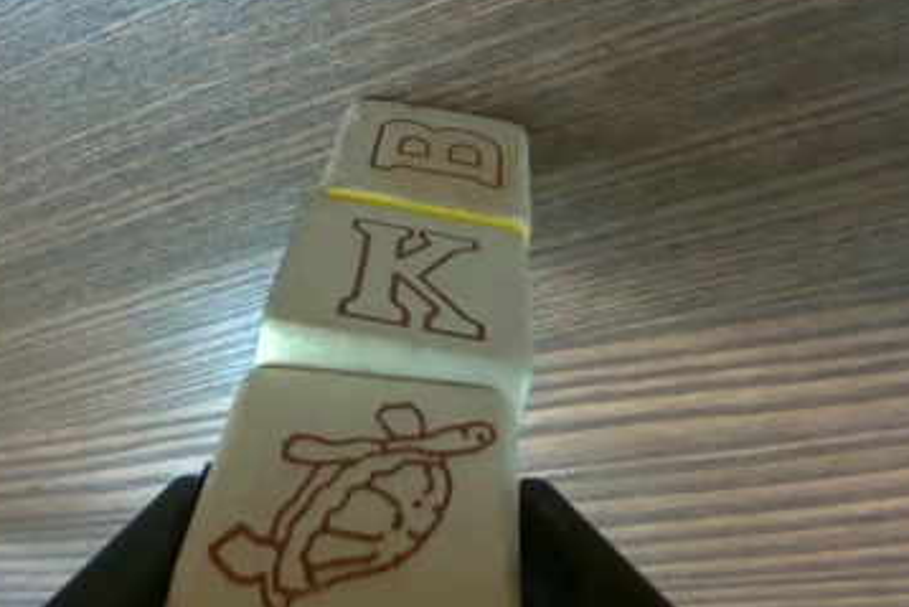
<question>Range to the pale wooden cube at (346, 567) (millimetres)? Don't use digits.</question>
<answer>Seventy-three millimetres</answer>
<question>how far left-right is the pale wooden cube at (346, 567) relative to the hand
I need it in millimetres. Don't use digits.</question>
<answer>Left by one millimetre</answer>
